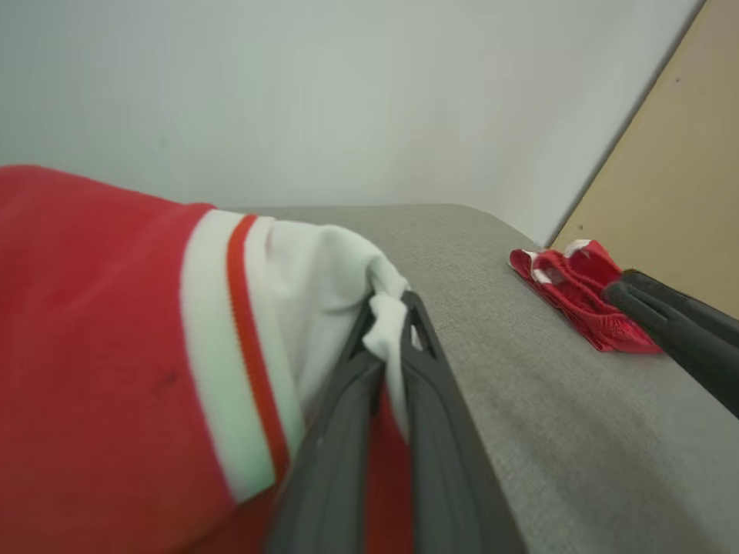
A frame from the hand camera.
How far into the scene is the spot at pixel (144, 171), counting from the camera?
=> 0.37 metres
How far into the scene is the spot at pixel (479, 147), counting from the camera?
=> 0.67 metres
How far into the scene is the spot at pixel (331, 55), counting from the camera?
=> 0.42 metres
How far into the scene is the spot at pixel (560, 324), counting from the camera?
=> 0.31 metres
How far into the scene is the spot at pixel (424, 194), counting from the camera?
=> 0.66 metres
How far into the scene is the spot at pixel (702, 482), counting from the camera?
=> 0.22 metres
